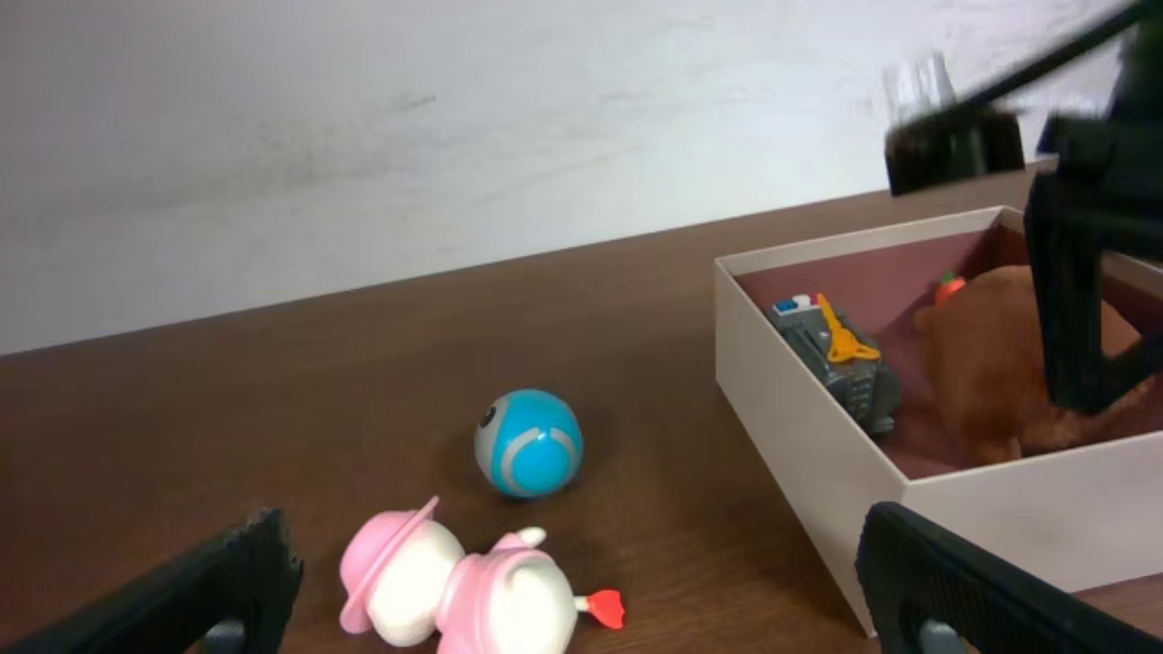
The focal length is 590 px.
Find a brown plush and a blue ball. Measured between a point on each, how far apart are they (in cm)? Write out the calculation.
Brown plush: at (978, 329), depth ≈ 30.8 cm
Blue ball: at (527, 429), depth ≈ 30.2 cm
Difference across the image ≈ 24.2 cm
Depth difference = 30.8 - 30.2 = 0.6 cm
Total distance = √(difference across the image² + depth difference²) = √(24.2² + 0.6²) = 24.2 cm
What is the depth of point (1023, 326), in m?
0.292
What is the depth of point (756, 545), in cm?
28.9
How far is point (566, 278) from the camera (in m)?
0.572
